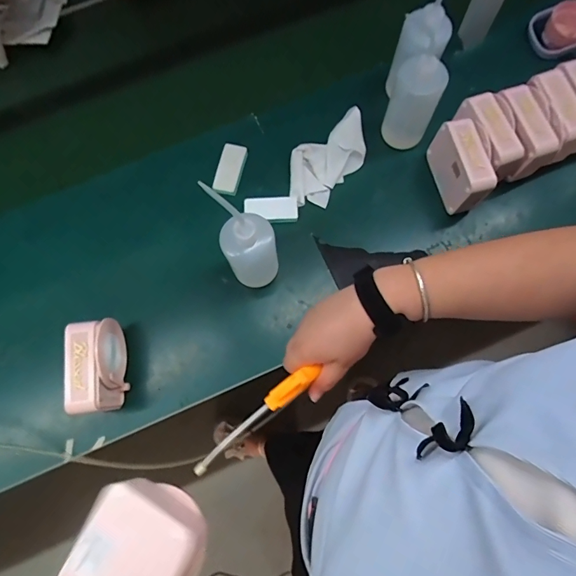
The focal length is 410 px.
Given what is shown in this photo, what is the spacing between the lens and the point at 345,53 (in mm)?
778

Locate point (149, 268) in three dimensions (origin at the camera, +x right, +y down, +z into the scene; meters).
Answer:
(-0.245, -0.034, 0.714)

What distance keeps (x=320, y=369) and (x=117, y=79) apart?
84.6 cm

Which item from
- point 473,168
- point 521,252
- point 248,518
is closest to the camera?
point 521,252

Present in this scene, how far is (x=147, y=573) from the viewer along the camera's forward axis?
0.353 meters

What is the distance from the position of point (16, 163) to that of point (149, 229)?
546 millimetres

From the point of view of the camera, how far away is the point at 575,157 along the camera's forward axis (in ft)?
2.245

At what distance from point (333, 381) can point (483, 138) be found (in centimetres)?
45.4

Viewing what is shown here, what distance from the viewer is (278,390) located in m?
0.422

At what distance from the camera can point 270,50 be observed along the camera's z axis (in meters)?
0.857

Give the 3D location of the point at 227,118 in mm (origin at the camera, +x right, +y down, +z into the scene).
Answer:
(-146, -411, 984)

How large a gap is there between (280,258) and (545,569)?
54.2 centimetres

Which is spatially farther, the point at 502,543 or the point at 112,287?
the point at 112,287

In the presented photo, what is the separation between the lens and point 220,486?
4.086ft

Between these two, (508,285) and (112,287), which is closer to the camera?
(508,285)

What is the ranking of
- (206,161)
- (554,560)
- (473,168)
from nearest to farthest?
(554,560)
(473,168)
(206,161)

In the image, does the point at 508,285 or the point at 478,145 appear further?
the point at 478,145

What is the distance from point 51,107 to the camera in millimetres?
938

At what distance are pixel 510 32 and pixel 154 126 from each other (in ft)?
2.575

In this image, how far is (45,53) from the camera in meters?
0.856

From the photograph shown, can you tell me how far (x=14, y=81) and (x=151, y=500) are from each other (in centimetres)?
94.7

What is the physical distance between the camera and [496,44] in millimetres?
777

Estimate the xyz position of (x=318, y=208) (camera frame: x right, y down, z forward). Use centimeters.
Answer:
(5.3, -13.8, 70.3)
